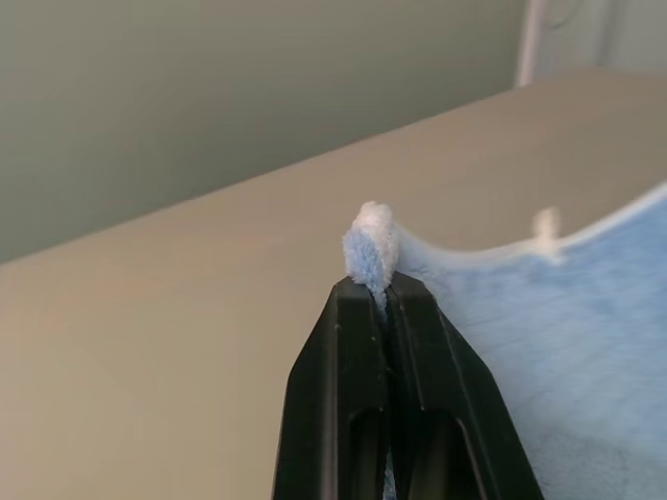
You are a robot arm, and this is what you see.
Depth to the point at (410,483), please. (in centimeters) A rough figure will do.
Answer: approximately 6 cm
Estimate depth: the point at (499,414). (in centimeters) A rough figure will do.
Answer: approximately 6 cm
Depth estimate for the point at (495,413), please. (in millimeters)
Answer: approximately 61 mm
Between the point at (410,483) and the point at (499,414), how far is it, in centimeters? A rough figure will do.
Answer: approximately 2 cm
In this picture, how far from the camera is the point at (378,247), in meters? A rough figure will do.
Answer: approximately 0.09 m
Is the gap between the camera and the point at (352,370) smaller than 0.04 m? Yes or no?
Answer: no
